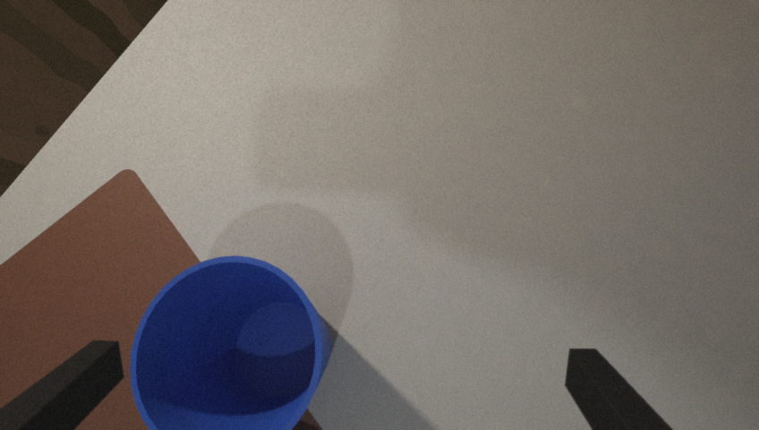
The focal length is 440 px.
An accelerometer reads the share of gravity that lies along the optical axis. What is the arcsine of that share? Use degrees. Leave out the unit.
74
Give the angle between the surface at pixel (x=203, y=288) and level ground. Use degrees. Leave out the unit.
81
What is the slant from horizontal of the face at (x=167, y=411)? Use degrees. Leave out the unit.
81
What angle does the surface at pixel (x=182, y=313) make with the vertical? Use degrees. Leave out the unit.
9
